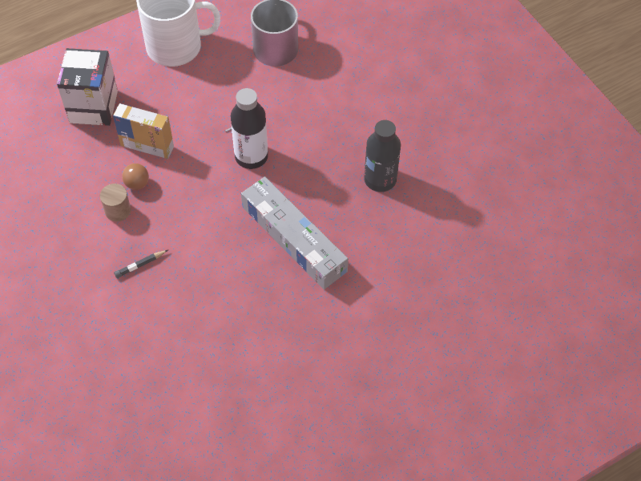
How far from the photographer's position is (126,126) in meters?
1.608

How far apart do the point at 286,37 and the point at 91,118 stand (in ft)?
1.085

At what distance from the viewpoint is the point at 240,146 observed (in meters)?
1.595

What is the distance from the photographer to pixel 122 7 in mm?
2753

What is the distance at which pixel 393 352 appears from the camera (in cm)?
148.4

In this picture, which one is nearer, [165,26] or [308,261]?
[308,261]

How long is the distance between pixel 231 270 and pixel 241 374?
0.540 feet

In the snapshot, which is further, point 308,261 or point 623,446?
point 308,261

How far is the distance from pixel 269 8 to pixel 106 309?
563mm

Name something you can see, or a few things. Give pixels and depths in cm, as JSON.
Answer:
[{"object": "bottle", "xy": [382, 157], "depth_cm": 154.5}, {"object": "mug", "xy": [174, 33], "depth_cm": 167.9}]

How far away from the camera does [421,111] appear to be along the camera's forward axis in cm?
170.0

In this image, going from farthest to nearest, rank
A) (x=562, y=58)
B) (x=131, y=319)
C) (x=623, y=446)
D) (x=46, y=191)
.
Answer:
(x=562, y=58), (x=46, y=191), (x=131, y=319), (x=623, y=446)

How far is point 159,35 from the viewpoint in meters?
1.683

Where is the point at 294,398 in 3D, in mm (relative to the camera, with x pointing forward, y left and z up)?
(1448, 35, -214)

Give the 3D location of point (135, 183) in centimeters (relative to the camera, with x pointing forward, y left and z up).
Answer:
(159.2, 27.5, 8.4)

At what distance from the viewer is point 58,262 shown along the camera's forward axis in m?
1.554

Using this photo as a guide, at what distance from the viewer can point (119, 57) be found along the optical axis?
1753 millimetres

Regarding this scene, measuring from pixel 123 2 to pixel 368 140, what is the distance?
1418 mm
